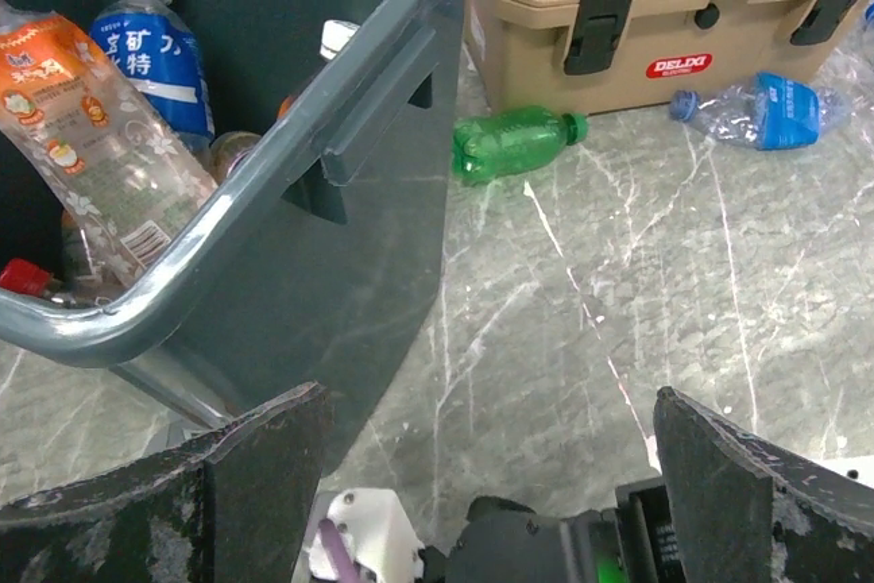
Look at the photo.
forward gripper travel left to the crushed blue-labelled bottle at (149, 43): 0.275 m
